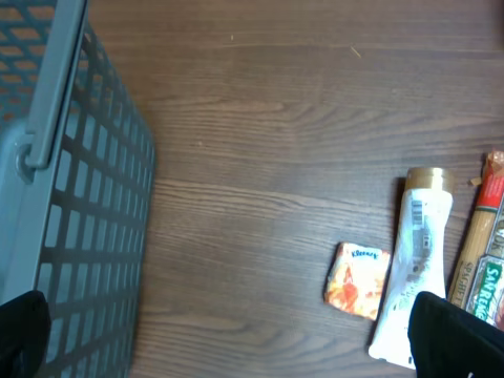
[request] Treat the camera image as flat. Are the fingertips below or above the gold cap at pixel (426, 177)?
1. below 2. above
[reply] 1.
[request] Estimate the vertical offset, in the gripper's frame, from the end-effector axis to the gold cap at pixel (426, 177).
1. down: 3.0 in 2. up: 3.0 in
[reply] 1.
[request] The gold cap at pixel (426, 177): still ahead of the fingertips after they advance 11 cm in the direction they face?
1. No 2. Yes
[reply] 2.
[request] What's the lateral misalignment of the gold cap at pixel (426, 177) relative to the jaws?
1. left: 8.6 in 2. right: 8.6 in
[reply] 2.
